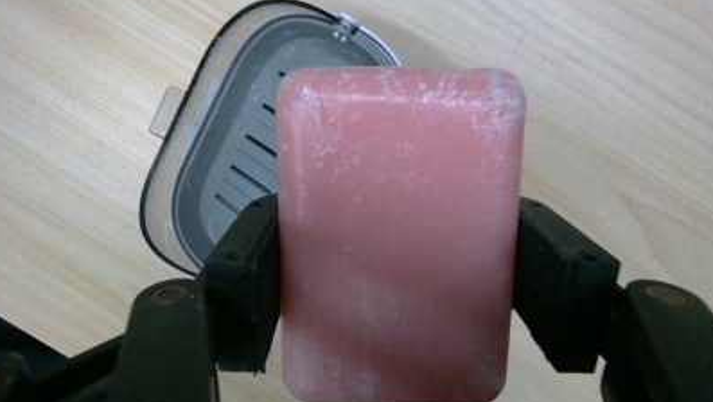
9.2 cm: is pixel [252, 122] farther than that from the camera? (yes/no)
Yes.
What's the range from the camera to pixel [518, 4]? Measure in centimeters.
19.0 cm.
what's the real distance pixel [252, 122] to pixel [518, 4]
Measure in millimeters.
142 mm.
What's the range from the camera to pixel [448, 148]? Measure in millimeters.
76 mm.
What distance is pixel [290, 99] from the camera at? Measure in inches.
3.0 in.
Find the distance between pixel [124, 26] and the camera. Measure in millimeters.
210 mm.
